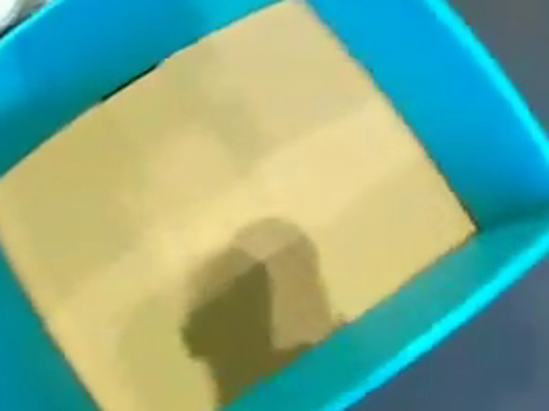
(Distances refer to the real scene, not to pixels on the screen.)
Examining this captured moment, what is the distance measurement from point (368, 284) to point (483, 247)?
0.325 ft

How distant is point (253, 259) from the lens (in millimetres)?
350

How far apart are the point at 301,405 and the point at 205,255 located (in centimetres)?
16.0

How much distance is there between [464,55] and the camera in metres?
0.251

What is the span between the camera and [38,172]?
35.5 centimetres

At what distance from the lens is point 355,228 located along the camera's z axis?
35.8 centimetres

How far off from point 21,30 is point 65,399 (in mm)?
262

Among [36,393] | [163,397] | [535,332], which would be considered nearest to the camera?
[36,393]

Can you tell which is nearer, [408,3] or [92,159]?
[408,3]

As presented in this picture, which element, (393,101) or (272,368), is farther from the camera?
(393,101)

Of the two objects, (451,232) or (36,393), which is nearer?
(36,393)

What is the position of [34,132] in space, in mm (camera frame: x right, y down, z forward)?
(-204, -72, 338)

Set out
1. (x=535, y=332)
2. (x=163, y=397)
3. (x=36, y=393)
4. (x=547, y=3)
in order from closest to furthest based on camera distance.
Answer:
(x=36, y=393) < (x=163, y=397) < (x=535, y=332) < (x=547, y=3)

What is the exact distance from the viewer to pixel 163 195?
356mm

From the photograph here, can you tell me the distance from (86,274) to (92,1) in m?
0.215

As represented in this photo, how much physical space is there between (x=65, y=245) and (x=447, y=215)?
327 mm

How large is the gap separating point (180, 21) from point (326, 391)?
0.984 ft

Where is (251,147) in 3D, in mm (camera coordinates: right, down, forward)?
(-19, -49, 367)

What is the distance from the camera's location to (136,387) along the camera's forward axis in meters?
0.326

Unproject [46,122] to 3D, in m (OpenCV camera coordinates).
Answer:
(-0.192, -0.080, 0.339)

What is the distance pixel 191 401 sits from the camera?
32.5 cm

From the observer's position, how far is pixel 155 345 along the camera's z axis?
0.334 m

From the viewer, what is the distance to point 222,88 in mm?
375
